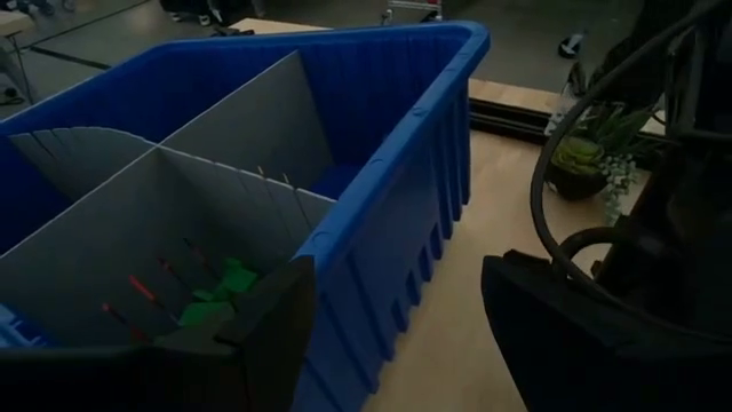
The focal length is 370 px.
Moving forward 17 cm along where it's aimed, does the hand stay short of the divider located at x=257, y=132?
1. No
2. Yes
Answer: 2.
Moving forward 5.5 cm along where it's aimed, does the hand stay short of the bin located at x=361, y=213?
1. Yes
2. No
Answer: 1.
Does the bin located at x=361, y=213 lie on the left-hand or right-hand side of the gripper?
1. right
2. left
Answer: 2.
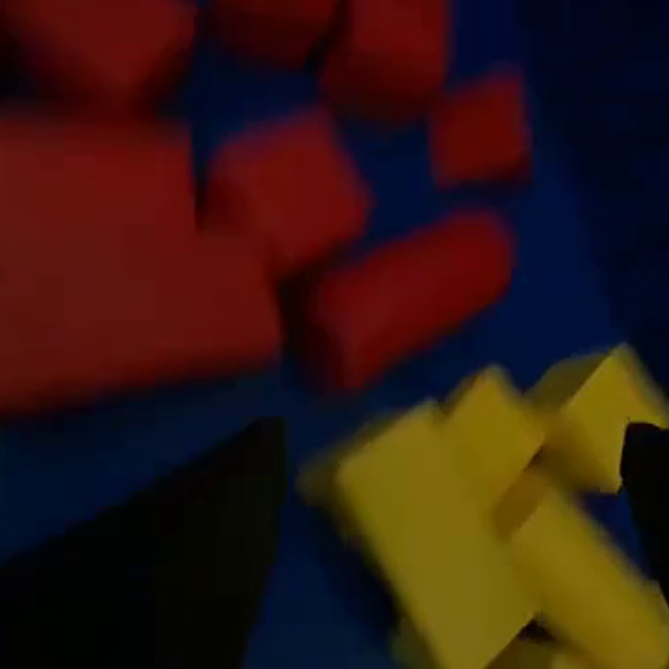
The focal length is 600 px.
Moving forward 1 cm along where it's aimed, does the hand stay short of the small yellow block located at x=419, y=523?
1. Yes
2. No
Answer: 1.
